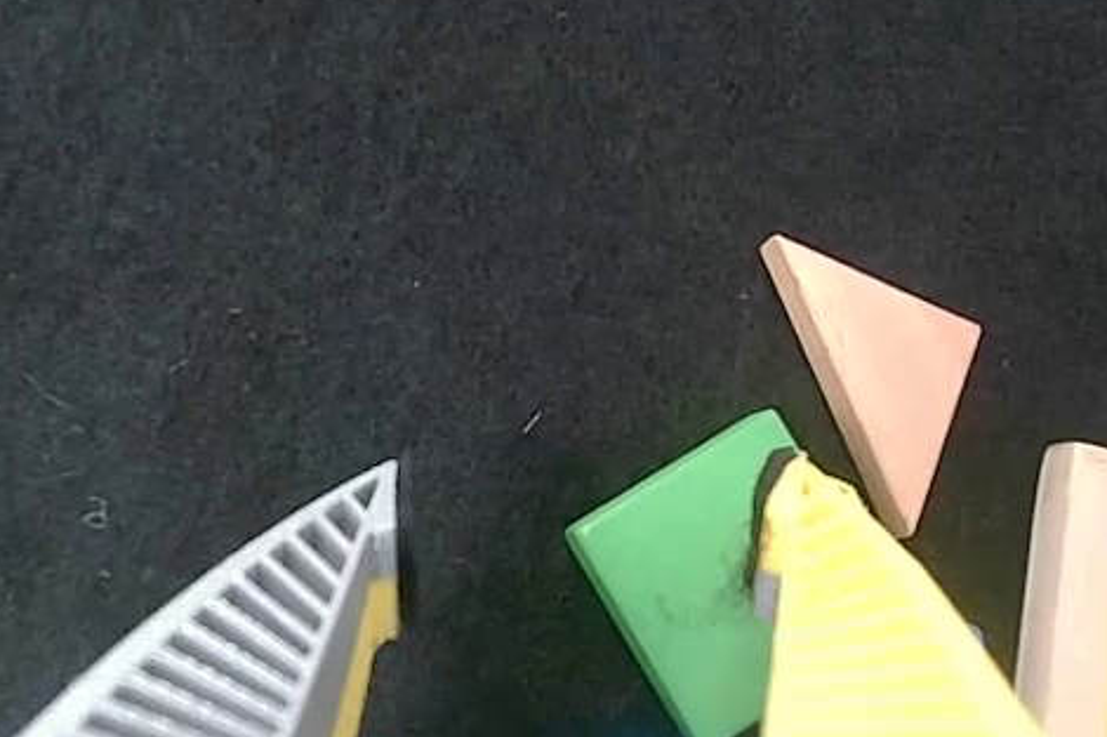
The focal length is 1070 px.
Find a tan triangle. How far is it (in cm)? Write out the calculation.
Position in the image: (891, 356)
Endpoints: (825, 393), (975, 325)
Span in pixels = sqrt((975 - 825)^2 + (393 - 325)^2) = 165 px
Physical span: about 2.6 cm
Depth = focal length * physical span / span in pixels = 1070 * 2.6 / 165 = 16.9 cm
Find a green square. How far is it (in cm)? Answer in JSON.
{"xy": [665, 549], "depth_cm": 15.1}
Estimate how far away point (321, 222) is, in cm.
16.4
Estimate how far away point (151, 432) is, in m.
0.156
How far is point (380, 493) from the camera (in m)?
0.122
